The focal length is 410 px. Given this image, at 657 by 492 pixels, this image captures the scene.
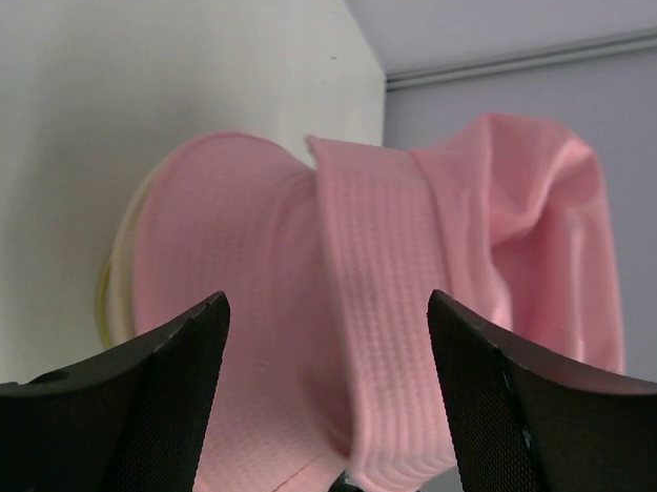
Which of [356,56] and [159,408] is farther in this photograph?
[356,56]

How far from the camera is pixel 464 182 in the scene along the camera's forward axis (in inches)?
7.99

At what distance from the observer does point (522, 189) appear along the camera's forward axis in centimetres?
22.1

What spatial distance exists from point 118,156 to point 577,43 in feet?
2.758

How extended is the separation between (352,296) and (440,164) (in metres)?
0.090

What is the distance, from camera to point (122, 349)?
3.67 inches

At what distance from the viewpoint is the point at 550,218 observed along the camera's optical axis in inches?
9.08

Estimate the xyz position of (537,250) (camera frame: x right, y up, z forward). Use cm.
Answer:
(11.9, -0.3, 23.2)

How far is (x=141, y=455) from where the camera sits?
0.081m

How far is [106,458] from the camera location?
0.227 ft

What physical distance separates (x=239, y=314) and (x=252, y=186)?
68mm

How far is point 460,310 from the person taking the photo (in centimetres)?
12.0

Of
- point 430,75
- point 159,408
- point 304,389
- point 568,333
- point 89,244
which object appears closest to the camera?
point 159,408

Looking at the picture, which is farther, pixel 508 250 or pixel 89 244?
pixel 89 244

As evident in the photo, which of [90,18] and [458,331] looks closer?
[458,331]

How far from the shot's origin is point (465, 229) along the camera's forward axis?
0.628 ft

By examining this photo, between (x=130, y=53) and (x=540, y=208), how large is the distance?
0.299 meters

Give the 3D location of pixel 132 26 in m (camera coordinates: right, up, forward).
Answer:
(-0.145, 0.162, 0.304)

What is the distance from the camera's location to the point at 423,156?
0.215 m

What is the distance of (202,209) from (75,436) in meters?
0.158

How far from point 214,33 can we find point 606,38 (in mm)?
736

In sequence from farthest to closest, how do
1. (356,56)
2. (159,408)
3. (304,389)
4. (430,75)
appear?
(430,75), (356,56), (304,389), (159,408)

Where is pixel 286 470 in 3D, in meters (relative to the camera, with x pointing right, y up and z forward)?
(-0.021, -0.113, 0.204)
